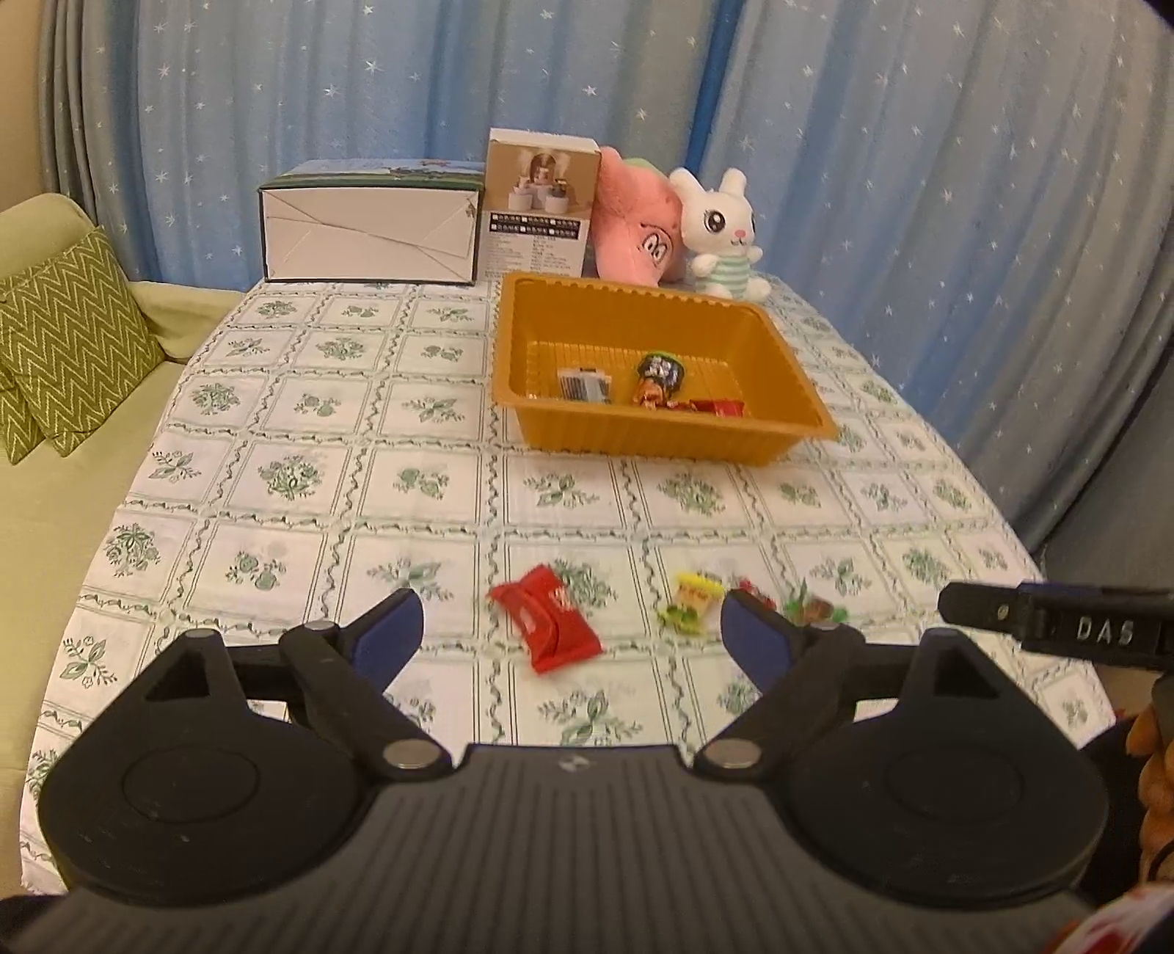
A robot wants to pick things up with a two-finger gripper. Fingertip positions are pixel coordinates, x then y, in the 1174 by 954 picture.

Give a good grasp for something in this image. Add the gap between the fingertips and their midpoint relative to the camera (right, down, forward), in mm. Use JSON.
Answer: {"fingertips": [[486, 657], [599, 589]], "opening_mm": 81, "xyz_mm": [-15, 88, 298]}

